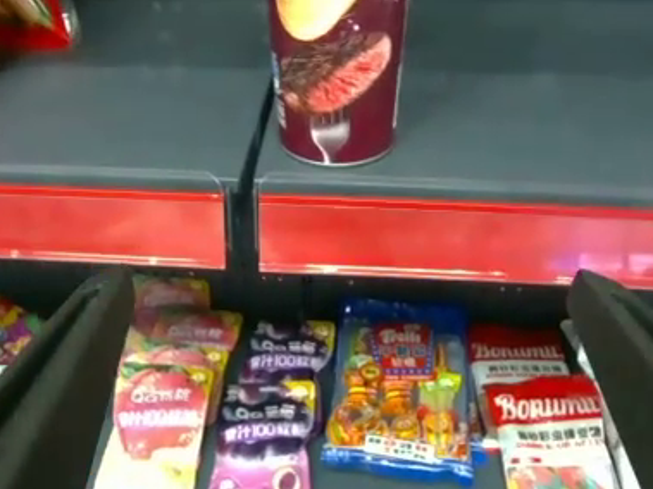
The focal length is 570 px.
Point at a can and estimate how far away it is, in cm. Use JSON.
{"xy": [338, 30], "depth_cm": 24.9}
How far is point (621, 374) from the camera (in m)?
0.106
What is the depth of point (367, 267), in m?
0.290
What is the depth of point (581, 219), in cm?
27.2
